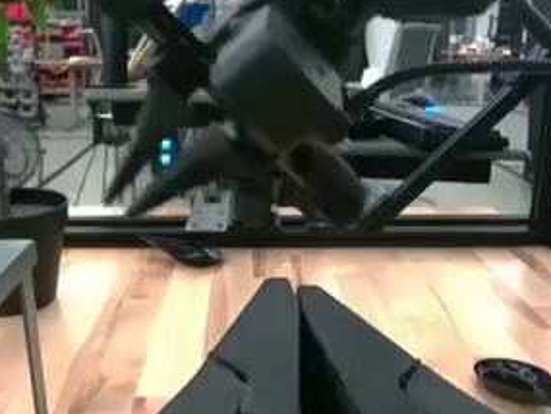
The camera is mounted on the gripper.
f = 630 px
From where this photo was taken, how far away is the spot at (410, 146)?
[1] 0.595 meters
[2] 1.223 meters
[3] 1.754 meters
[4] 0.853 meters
[4]
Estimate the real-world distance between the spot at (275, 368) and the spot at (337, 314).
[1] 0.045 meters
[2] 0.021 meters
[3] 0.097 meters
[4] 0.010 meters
[2]
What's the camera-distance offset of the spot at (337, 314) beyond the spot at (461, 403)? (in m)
0.024 meters
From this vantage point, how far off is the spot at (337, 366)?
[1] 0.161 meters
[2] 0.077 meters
[2]
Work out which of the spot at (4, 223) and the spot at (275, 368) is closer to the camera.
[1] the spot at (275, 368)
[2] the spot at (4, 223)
[1]
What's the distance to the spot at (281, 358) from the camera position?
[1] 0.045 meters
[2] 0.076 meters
[2]
